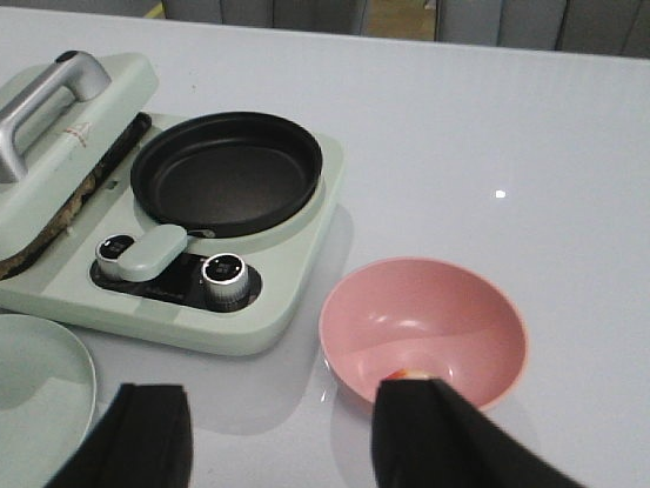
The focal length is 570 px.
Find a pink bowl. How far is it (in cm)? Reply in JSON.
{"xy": [427, 316], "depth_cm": 43.0}
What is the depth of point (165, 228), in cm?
41.8
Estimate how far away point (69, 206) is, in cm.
47.4
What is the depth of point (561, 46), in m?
1.020
